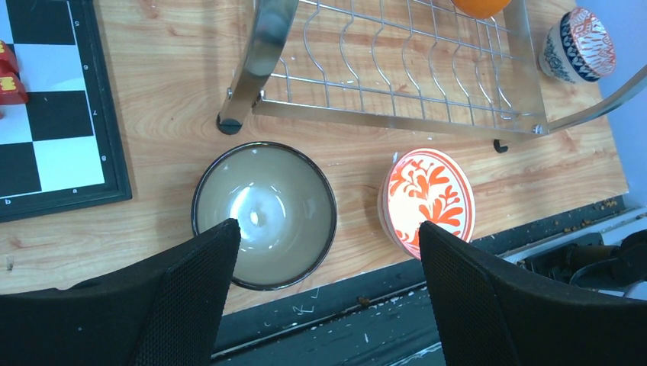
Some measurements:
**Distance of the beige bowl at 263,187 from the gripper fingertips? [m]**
0.156

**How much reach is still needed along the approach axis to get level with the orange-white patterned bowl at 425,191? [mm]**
155

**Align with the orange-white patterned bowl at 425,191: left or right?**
right

